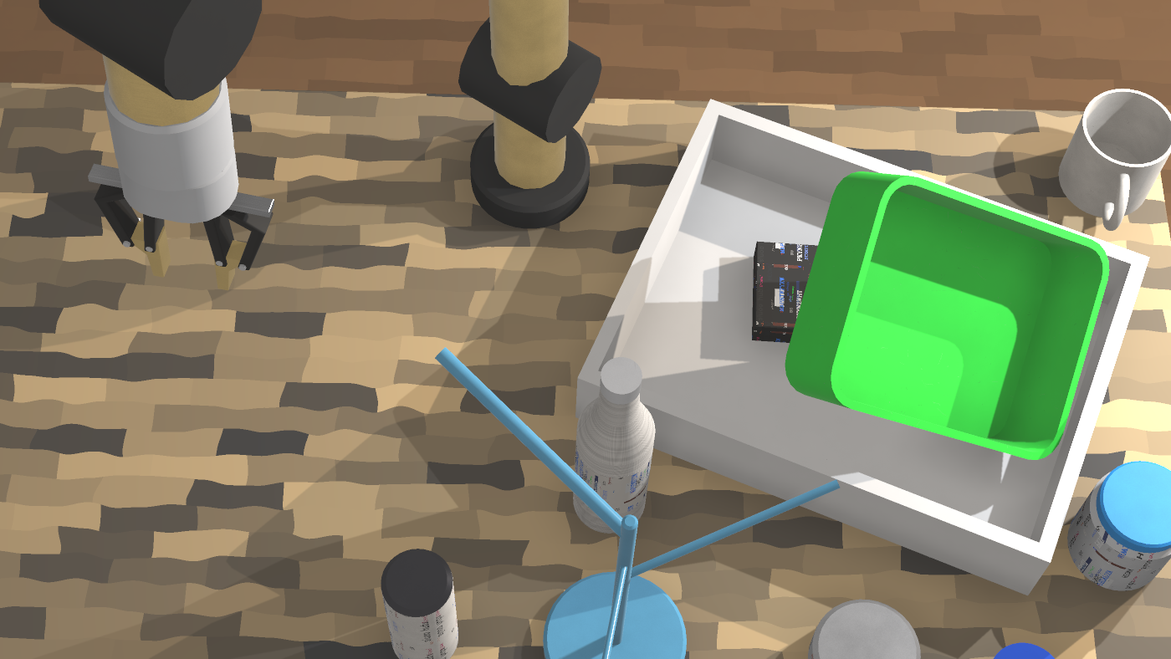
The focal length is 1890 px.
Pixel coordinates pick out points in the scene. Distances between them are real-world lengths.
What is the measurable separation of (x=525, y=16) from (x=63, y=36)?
5.165 ft

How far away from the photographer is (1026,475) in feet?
5.192

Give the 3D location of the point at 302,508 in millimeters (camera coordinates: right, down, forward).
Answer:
(-233, 147, 1555)

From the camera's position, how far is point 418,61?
2.815 m

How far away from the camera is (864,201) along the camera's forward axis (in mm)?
1456

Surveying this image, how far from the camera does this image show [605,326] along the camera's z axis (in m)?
1.556

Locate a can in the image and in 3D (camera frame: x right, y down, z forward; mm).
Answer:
[420,605], at (-120, 202, 1377)

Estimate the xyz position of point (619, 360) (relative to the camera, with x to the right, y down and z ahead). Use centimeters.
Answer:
(2.5, 2.3, 136.7)

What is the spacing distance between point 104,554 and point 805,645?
57.1cm

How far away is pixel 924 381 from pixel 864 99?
131.6cm

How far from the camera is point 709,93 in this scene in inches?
110.34

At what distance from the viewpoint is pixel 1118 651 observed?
151.6 centimetres

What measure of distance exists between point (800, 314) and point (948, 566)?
0.247 m

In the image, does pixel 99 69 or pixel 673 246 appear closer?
pixel 673 246

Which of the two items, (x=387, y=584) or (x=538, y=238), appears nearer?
(x=387, y=584)

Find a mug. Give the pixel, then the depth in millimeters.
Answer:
[1122,139], 1728 millimeters

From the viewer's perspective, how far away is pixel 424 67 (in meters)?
2.811

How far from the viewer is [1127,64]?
2.848 m

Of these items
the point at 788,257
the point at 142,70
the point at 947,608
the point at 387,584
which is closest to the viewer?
the point at 142,70
